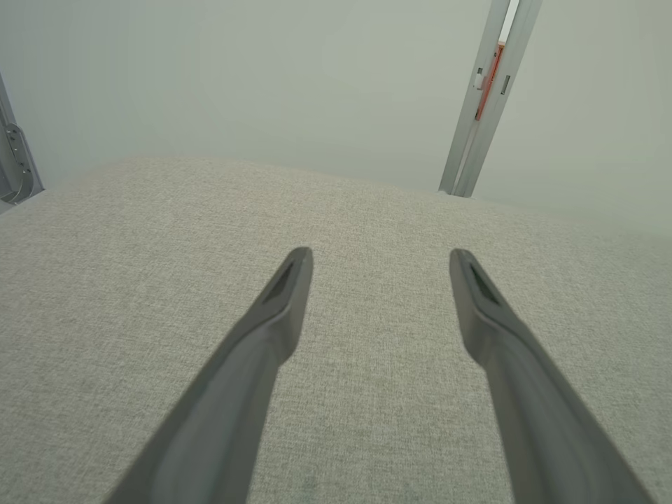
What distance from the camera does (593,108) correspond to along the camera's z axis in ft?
1.981

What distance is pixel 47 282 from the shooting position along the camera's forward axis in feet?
0.828

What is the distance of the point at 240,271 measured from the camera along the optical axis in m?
0.271

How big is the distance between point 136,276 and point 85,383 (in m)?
0.086

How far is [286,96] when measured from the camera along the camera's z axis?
69.2 centimetres

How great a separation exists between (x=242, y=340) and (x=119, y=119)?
884 millimetres

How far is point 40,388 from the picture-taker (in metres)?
0.192

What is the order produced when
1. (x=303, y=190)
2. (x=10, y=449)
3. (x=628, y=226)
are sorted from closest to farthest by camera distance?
1. (x=10, y=449)
2. (x=303, y=190)
3. (x=628, y=226)

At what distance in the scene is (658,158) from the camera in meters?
0.634

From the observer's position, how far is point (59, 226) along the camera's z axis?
1.017 ft

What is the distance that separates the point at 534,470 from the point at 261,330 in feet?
0.188

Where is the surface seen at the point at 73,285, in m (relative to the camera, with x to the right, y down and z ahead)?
(-0.183, 0.023, 0.251)

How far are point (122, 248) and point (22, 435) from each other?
0.479ft

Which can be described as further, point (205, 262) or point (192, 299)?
point (205, 262)

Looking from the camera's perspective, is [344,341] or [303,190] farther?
[303,190]

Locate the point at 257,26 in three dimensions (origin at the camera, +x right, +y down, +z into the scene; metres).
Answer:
(-0.147, -0.421, 0.626)

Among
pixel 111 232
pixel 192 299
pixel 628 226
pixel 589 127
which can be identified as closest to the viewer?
pixel 192 299

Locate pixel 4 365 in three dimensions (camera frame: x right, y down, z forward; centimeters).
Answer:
(-18.6, 6.4, 20.1)

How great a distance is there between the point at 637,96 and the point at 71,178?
92.8 cm

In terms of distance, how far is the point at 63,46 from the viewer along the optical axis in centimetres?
68.8

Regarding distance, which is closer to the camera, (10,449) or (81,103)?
(10,449)

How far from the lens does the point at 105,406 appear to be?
7.38 inches

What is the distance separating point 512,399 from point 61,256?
32.5 centimetres
